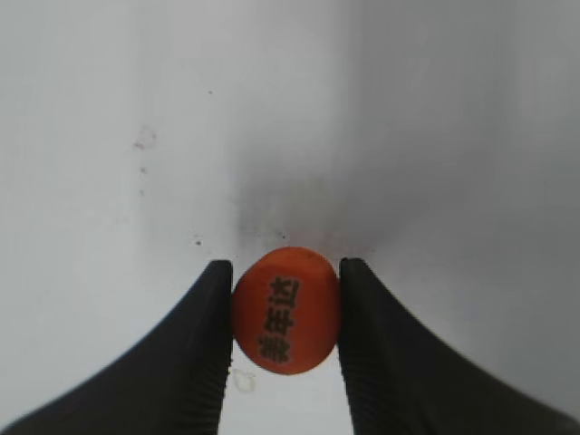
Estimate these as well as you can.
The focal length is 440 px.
How far into the scene is the spot at <395, 214>, counting from the camera?
a. 4.9 inches b. 9.0 inches

a

Find the distance between the orange cap located at <285, 311> and the camera.
a. 2.1 inches b. 4.1 inches c. 1.1 inches

b

how far is the spot at <437, 403> from the orange cap located at <285, 311> in real life
a. 2.7 inches b. 1.9 inches

b

Guess how far the spot at <268, 163> is from the lens.
a. 8.3 inches b. 5.0 inches

b

I need the actual distance from the spot at <395, 214> to the spot at <83, 143>, not the on-screen one.
a. 3.7 inches b. 5.8 inches c. 2.4 inches d. 8.9 inches

a

Distance of the spot at <82, 289> from the lens?
a. 8.2 inches b. 5.7 inches

b

The spot at <83, 143>: less than 4 inches from camera?
a. No b. Yes

a

